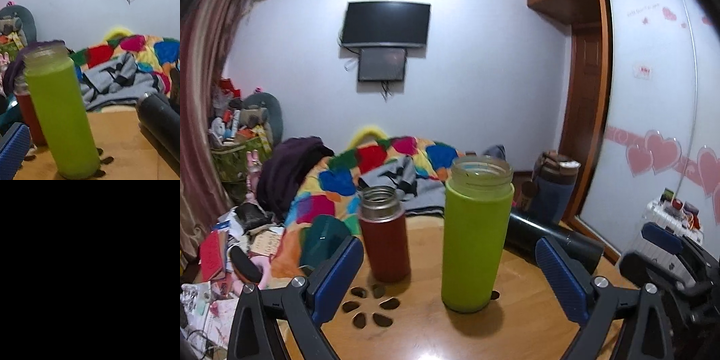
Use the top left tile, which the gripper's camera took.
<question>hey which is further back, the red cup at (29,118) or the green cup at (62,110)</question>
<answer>red cup</answer>
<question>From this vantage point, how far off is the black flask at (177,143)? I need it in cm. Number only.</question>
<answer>24</answer>
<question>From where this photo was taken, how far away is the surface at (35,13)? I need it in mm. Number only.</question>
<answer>2049</answer>
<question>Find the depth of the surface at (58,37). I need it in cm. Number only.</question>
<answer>211</answer>
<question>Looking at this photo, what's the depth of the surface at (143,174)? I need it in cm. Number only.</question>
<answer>26</answer>
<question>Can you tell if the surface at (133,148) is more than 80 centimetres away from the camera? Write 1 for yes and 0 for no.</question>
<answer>0</answer>
